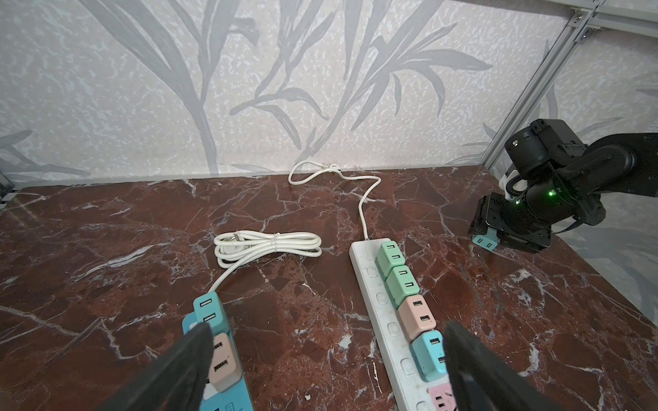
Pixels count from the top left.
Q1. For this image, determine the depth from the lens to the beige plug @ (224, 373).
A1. 22.9 centimetres

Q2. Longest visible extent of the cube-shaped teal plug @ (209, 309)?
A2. 4.6 centimetres

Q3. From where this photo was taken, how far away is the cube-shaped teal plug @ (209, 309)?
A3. 26.6 centimetres

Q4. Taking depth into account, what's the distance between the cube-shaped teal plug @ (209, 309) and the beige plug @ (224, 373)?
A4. 6.7 centimetres

